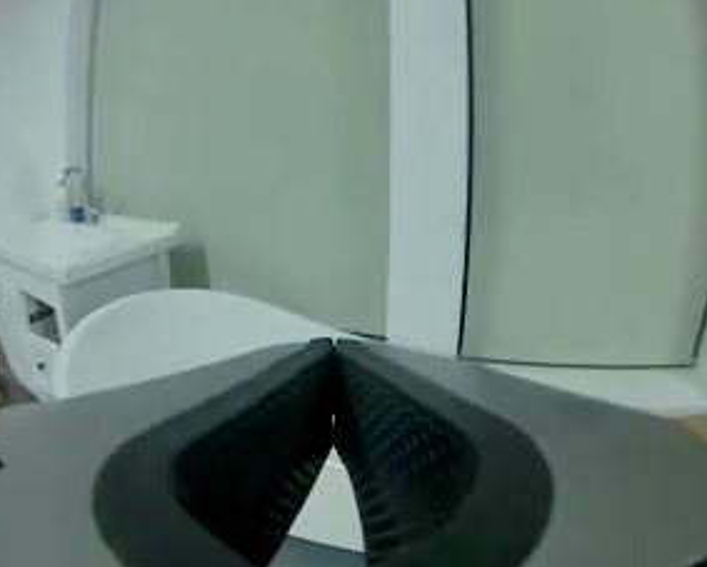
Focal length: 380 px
Operator: How do the tub near 166,330 and the point at 96,315 compare, which is closer to the camera?
Robot: the point at 96,315
Operator: From this vantage point, how far off is the point at 373,76? No need to be exact.
Robot: 42 inches
Operator: From where this photo was taken, how far away is the point at 263,181? No need to be exact.
Robot: 51 inches
